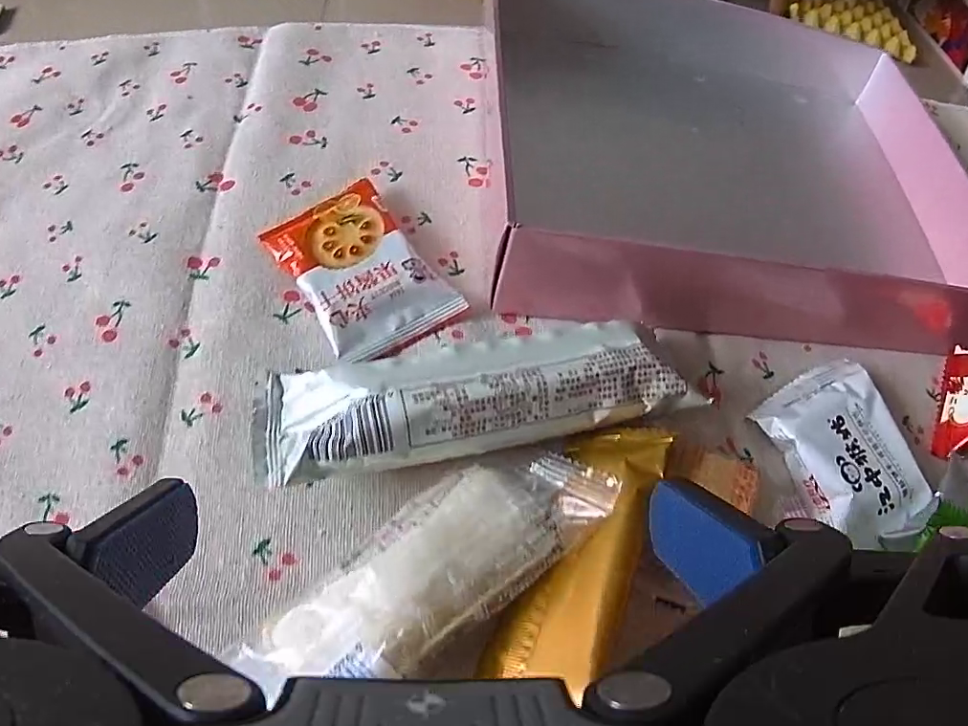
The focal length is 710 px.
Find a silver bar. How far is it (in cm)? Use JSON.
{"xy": [477, 410], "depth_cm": 20.4}
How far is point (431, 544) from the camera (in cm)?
18.4
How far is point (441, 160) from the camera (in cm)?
30.6
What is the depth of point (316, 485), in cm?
21.7
